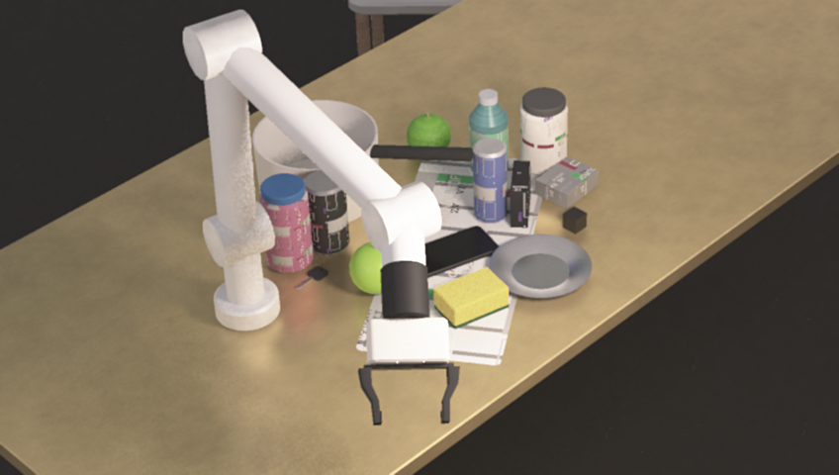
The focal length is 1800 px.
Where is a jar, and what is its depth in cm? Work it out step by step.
Position in the image: (287, 222)
Endpoints: (281, 173), (290, 272)
Span in pixels = √((290 − 281)² + (272 − 173)²) = 99 px
Actual span ≈ 15.6 cm
Depth = focal length × actual span ÷ span in pixels = 1800 × 15.6 ÷ 99 = 283.6 cm
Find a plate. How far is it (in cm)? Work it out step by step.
Position in the image: (541, 265)
Endpoints: (489, 266), (591, 266)
Span in pixels = 591 − 489 = 102 px
Actual span ≈ 15.5 cm
Depth = focal length × actual span ÷ span in pixels = 1800 × 15.5 ÷ 102 = 273.5 cm
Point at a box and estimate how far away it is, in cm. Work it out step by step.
Position in the image: (566, 182)
Endpoints: (545, 198), (587, 166)
Span in pixels = √((587 − 545)² + (198 − 166)²) = 53 px
Actual span ≈ 8.9 cm
Depth = focal length × actual span ÷ span in pixels = 1800 × 8.9 ÷ 53 = 302.3 cm
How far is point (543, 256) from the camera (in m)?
2.773
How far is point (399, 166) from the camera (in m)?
2.986
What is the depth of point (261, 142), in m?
2.913
